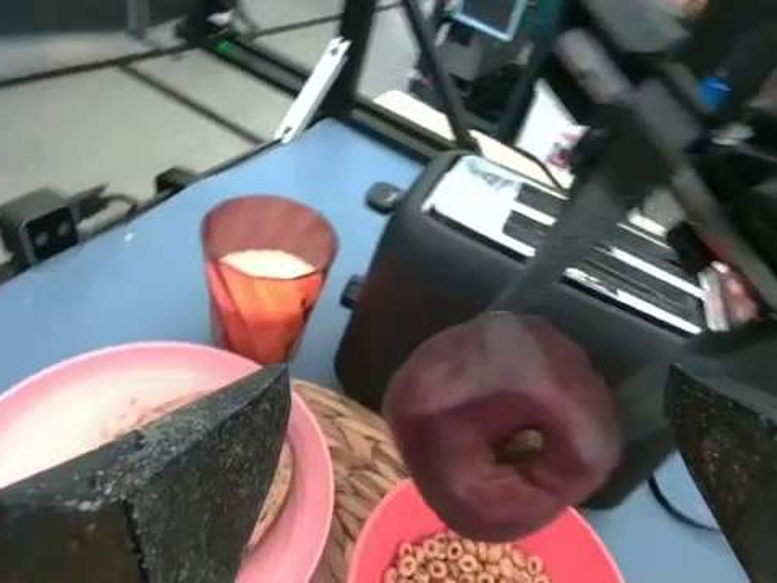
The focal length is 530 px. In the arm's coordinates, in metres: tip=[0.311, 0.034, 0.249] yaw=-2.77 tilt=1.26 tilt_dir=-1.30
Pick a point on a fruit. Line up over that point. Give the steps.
Fruit: pixel (499, 407)
Spot straight below the gripper: (423, 478)
Error right in the picture ≈ 0.013 m
Error up in the picture ≈ 0.010 m
Picture right, in the arm's axes = (cos(yaw), sin(yaw)) = (cos(-2.77), sin(-2.77)) = (-0.932, -0.363)
Picture up, in the arm's axes = (-sin(yaw), cos(yaw)) = (0.363, -0.932)
Move = error right × picture right + error up × picture up = 0.013 × (-0.932, -0.363) + 0.010 × (0.363, -0.932) = (-0.008, -0.014) m
Goal = tip + move = (0.311, 0.034) + (-0.008, -0.014) = (0.303, 0.020) m
Distance to move = √((-0.008)² + (-0.014)²) = 0.016 m
Already lined up (within 0.02 m)? 0.016 < 0.02, so yes
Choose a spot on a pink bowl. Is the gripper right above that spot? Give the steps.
Pink bowl: pixel (402, 520)
Spot straight below the gripper: (423, 478)
Error right in the picture ≈ 0.037 m, after correcting for the viewing angle (in raw pixels, the point is left of the landing spot)
Error up in the picture ≈ 0.076 m, after correcting for the viewing angle (in raw pixels, the point is below the landing spot)
Picture right, in the arm's axes = (cos(yaw), sin(yaw)) = (cos(-2.77), sin(-2.77)) = (-0.932, -0.363)
Picture up, in the arm's axes = (-sin(yaw), cos(yaw)) = (0.363, -0.932)
Move = error right × picture right + error up × picture up = 0.037 × (-0.932, -0.363) + 0.076 × (0.363, -0.932) = (-0.007, -0.084) m
Goal = tip + move = (0.311, 0.034) + (-0.007, -0.084) = (0.304, -0.050) m
Distance to move = √((-0.007)² + (-0.084)²) = 0.084 m
Lined up (within 0.02 m)? 0.084 ≥ 0.02, so no
